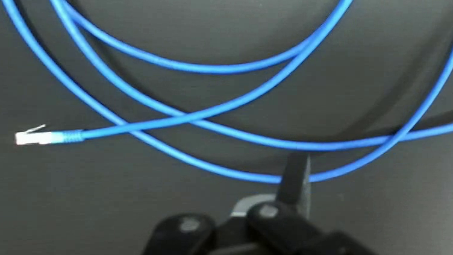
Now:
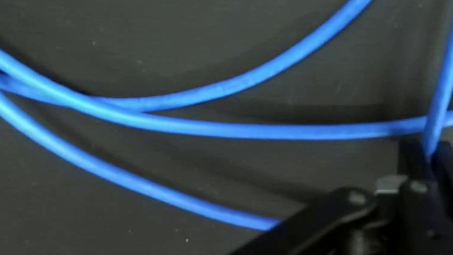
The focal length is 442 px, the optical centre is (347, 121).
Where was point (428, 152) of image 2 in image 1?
on the gripper
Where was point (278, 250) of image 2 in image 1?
on the gripper
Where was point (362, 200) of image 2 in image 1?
on the gripper
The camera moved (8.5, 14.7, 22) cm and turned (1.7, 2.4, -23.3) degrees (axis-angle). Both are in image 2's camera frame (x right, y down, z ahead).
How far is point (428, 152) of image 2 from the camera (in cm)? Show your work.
In image 1: it moves with the camera, so can't triangulate
Depth: about 16.0 cm
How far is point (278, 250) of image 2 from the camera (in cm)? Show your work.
In image 1: it moves with the camera, so can't triangulate
Depth: about 9.8 cm
